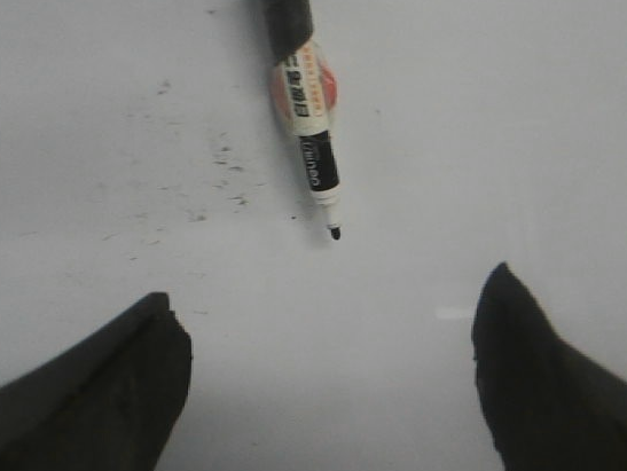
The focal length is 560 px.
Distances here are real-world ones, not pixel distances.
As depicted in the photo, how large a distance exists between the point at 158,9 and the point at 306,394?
8.89 inches

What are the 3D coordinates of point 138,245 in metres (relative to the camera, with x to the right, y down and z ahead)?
(-0.090, 0.005, 0.295)

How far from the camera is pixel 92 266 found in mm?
299

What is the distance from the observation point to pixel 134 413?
95mm

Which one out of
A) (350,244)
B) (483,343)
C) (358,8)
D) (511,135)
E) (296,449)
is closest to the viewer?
(483,343)

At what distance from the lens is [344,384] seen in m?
0.340

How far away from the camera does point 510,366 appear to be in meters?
0.099

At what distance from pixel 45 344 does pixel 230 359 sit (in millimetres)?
100

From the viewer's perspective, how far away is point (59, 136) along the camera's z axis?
268 millimetres

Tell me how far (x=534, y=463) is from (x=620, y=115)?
23.8 centimetres

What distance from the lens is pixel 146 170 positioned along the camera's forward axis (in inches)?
10.90

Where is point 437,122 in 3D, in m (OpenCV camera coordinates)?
(0.061, -0.056, 0.272)

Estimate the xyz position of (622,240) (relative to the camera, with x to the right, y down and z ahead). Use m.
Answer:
(0.168, 0.002, 0.303)

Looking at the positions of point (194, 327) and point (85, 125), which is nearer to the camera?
point (85, 125)

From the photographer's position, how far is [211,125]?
0.880ft

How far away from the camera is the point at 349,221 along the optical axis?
0.294 metres

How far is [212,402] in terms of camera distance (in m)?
0.341

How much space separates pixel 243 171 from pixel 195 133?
0.029 metres

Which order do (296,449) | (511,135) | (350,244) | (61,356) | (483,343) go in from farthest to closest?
(296,449) → (350,244) → (511,135) → (483,343) → (61,356)

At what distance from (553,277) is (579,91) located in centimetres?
10.4

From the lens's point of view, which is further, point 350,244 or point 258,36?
point 350,244

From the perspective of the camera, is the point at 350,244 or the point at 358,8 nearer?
the point at 358,8

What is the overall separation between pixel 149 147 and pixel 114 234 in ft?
0.168
